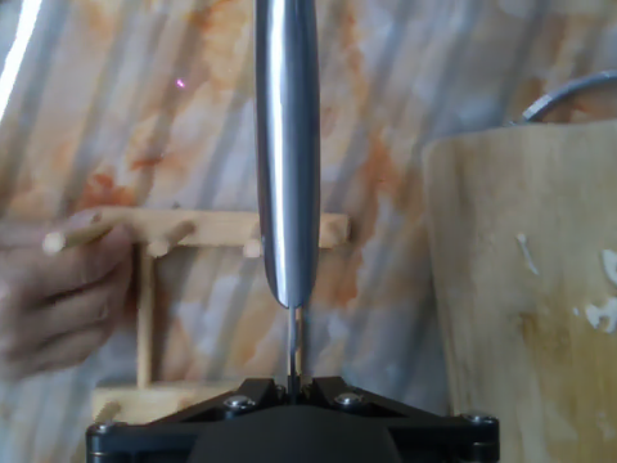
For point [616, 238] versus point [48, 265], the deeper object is point [616, 238].
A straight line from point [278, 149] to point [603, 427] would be 33.8 cm long.
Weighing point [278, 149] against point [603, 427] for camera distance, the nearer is point [278, 149].
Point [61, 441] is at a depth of 38.0 cm.
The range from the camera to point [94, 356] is 37.5 cm.
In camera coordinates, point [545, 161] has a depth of 35.9 cm.
